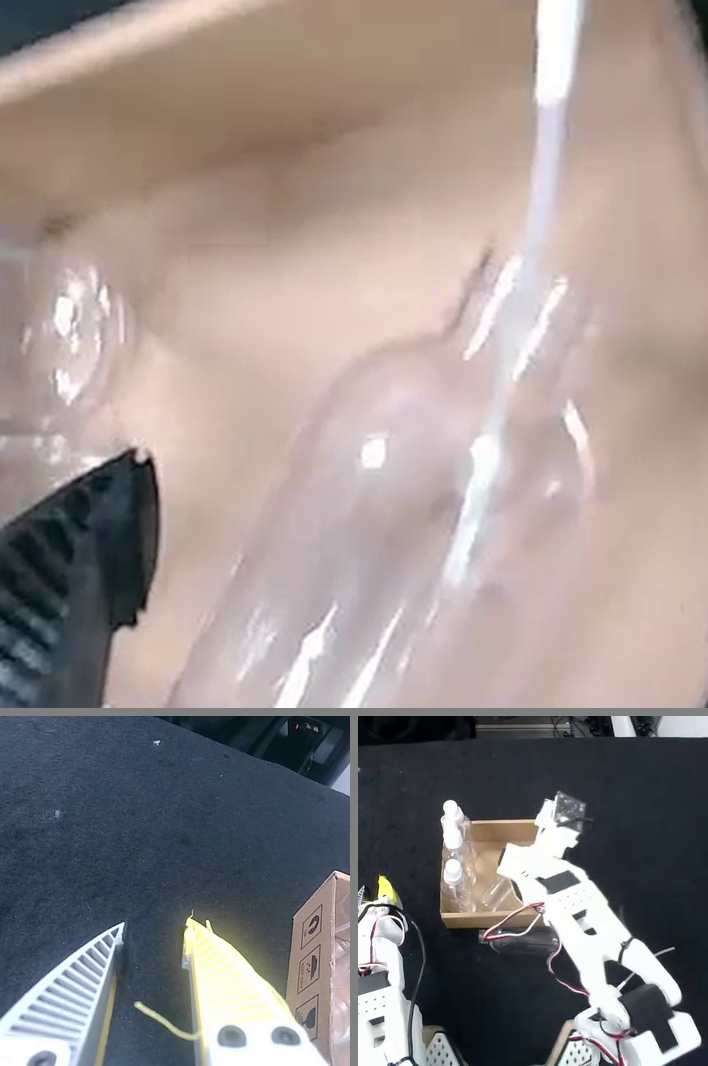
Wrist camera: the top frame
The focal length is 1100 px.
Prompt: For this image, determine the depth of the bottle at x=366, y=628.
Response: 0.183 m

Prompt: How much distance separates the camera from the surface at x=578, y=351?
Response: 0.173 m

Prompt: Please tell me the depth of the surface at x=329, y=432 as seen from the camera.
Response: 0.188 m

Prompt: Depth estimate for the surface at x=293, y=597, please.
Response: 0.189 m

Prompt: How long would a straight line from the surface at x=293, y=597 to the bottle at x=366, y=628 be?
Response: 0.014 m

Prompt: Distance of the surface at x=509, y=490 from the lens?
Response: 0.175 m

